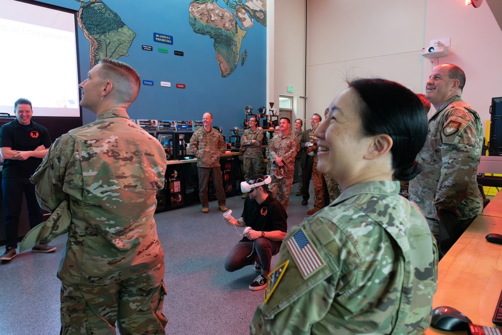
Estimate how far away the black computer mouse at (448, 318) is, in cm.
91.0
